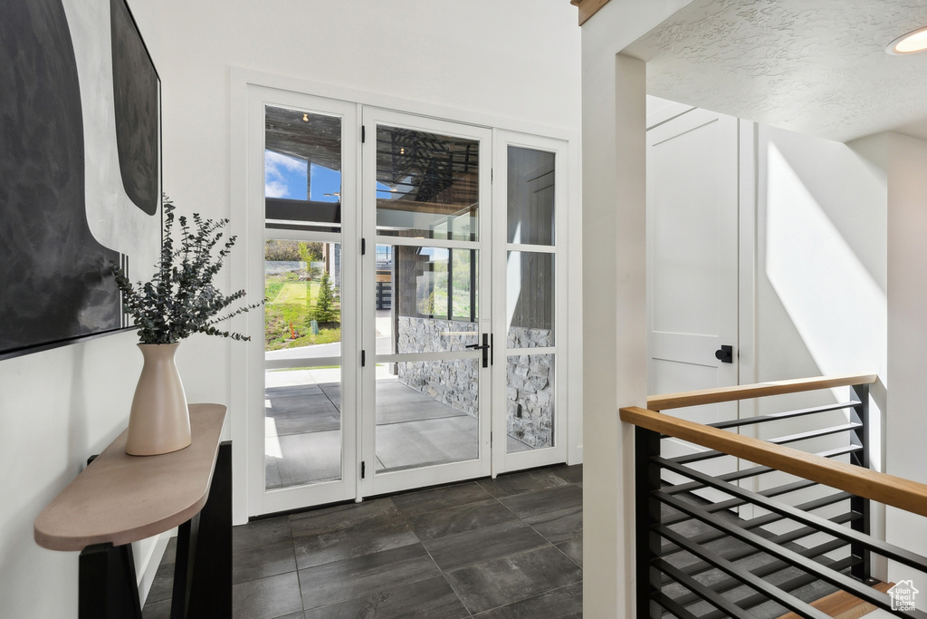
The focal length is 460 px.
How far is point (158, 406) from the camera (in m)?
1.177
